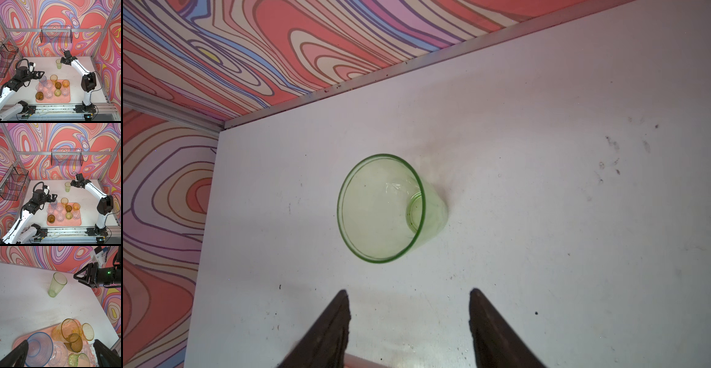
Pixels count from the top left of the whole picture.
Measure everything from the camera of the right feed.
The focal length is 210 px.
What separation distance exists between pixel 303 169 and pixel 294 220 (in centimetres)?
9.4

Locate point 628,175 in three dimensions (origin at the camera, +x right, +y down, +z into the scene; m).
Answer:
(0.233, -0.008, 0.214)

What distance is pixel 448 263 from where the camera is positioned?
0.273m

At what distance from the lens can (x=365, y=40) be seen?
0.342 meters

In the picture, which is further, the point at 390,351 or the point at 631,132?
the point at 390,351

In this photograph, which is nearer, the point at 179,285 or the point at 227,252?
the point at 227,252

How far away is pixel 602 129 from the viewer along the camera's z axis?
229 millimetres

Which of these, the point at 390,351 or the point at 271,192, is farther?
the point at 271,192

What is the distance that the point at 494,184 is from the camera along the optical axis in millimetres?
265

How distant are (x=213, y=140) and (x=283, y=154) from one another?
33.8 centimetres

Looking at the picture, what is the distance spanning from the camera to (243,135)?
518mm

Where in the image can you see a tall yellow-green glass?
(387, 207)

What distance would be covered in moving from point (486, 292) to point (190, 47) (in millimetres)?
597

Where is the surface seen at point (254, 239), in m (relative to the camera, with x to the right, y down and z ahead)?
(-0.319, 0.113, 0.439)

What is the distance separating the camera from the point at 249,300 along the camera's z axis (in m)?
0.416

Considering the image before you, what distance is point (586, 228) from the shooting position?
22.1 centimetres

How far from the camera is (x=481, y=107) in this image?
0.288m

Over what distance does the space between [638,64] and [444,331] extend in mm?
363
